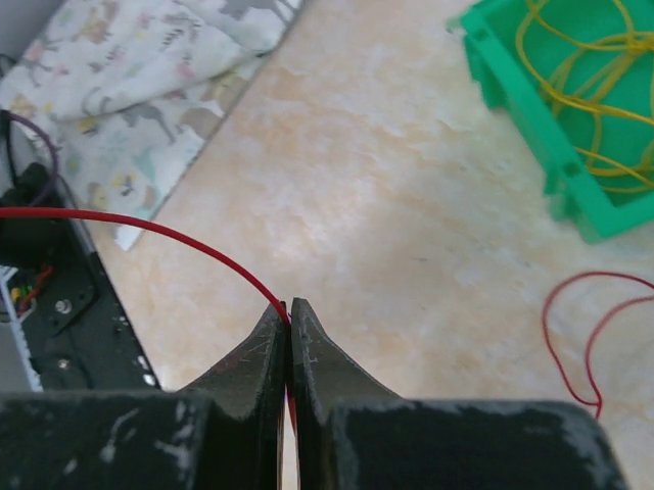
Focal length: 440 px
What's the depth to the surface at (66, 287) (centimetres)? 41.6 centimetres, roughly.
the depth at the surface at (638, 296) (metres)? That's 0.256 metres.
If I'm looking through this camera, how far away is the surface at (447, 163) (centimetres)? 31.2 centimetres, roughly.
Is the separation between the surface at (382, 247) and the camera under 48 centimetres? Yes.
